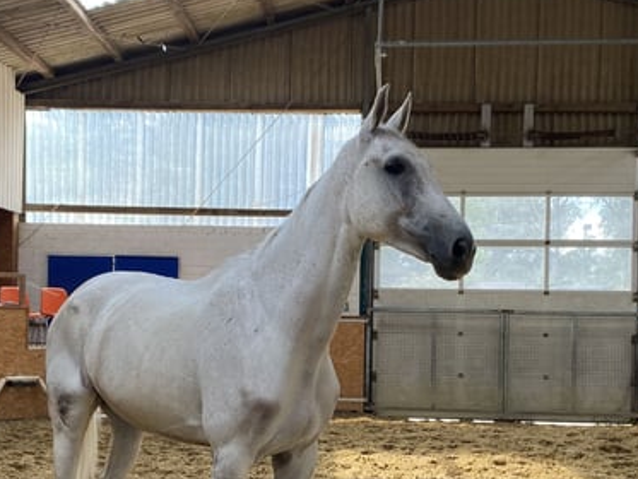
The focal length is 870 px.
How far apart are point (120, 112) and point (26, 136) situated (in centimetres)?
157

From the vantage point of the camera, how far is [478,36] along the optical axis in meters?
14.3

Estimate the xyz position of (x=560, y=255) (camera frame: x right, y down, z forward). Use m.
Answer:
(3.56, 0.27, 13.12)

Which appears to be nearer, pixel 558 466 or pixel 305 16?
pixel 558 466

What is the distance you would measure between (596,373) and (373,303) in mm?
3277

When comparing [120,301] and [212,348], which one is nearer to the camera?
[212,348]

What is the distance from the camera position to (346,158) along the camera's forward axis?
9.89 ft

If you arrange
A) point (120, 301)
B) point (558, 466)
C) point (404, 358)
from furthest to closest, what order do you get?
1. point (404, 358)
2. point (558, 466)
3. point (120, 301)

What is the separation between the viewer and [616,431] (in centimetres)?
1050

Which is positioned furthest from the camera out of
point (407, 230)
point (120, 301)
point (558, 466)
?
point (558, 466)

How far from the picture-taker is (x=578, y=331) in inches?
477

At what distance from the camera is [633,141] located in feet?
45.1

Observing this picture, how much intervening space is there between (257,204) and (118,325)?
34.5ft

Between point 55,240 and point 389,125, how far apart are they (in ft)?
37.9

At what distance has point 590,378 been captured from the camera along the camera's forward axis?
12.0 m

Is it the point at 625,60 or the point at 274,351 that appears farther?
the point at 625,60

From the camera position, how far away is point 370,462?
778 centimetres

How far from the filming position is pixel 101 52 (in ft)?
44.4

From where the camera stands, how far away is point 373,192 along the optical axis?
2.89 meters

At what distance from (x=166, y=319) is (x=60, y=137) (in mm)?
11604

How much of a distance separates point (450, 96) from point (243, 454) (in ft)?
38.7

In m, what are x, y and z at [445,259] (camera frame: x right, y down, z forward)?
(0.39, 0.06, 2.71)

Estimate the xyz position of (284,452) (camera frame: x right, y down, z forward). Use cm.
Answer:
(-12, 77, 306)
